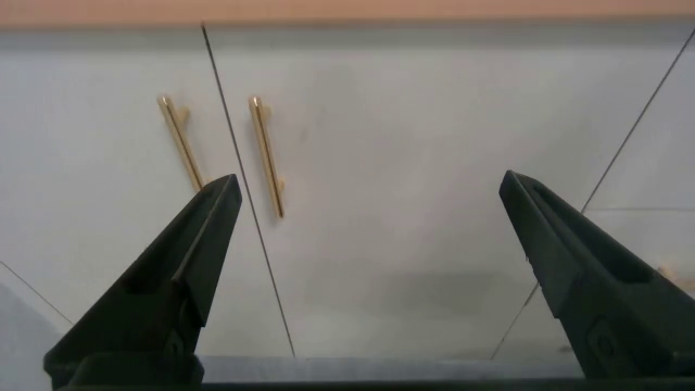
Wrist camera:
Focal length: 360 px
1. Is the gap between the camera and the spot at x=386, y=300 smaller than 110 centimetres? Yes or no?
yes
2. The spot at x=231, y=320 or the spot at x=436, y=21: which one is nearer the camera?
the spot at x=436, y=21
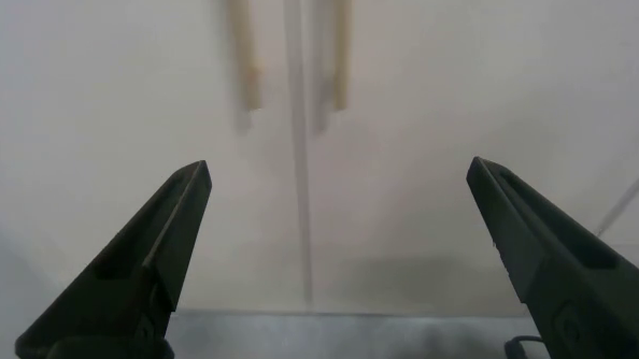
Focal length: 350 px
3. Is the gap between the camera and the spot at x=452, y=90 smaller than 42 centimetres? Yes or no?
yes
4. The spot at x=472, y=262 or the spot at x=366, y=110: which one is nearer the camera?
the spot at x=366, y=110
